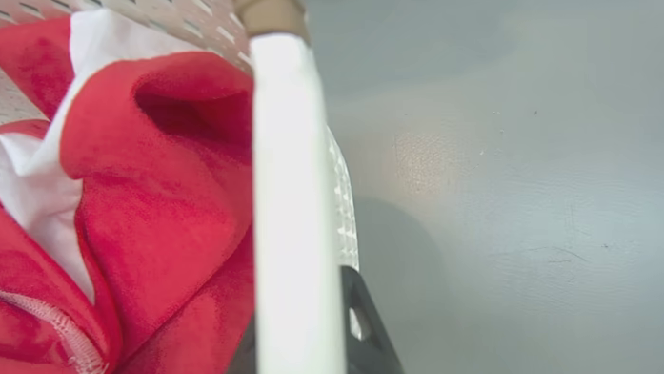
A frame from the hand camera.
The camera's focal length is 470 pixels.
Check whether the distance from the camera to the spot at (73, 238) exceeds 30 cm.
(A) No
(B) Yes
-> A
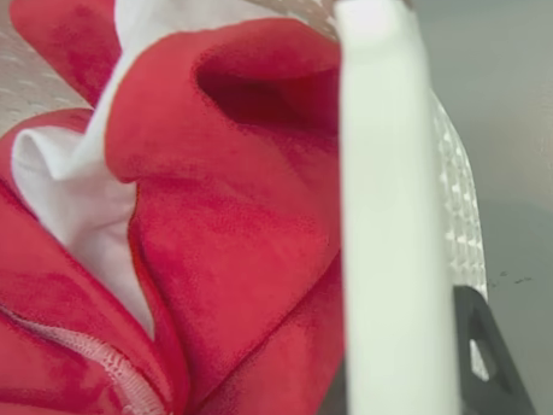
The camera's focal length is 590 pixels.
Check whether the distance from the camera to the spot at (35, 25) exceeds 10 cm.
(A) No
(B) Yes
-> B
